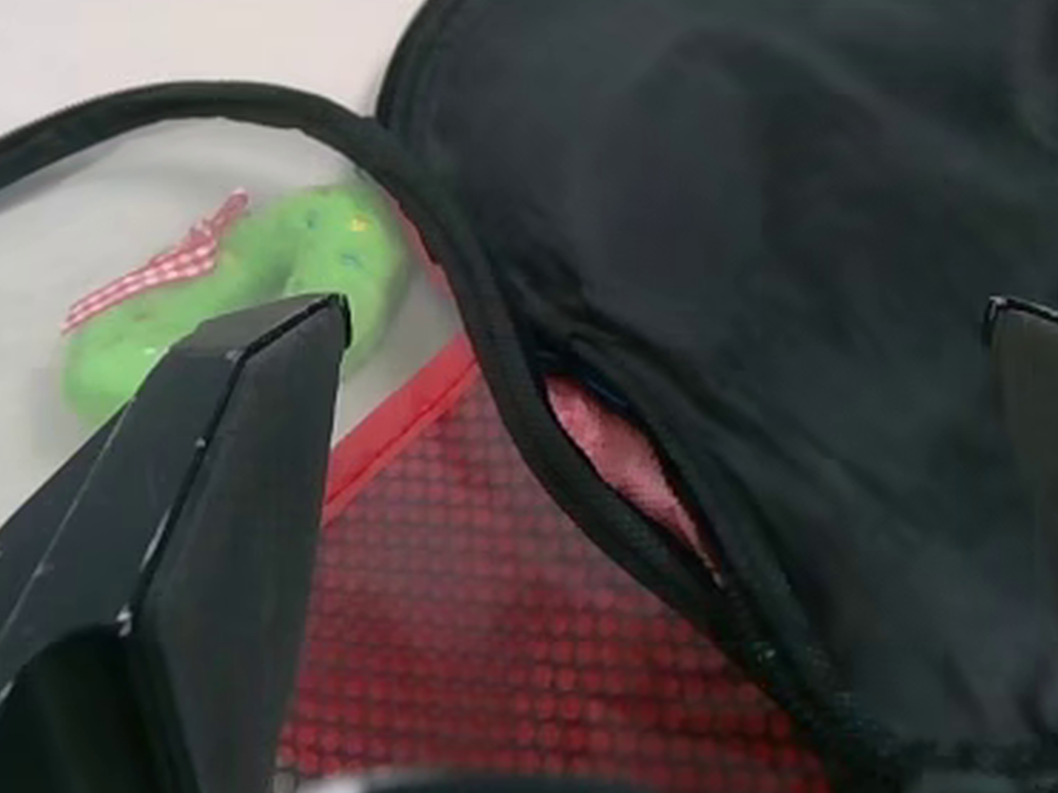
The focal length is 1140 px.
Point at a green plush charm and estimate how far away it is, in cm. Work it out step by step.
Location: (335, 238)
Endpoints: (65, 329), (409, 259)
Size in pixels = √((409 - 65)² + (329 - 259)²) = 351 px
Real size ≈ 7.5 cm
Depth = focal length × real size / size in pixels = 1140 × 7.5 / 351 = 24.4 cm
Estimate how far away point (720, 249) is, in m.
0.229
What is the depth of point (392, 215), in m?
0.249
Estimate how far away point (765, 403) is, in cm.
20.0
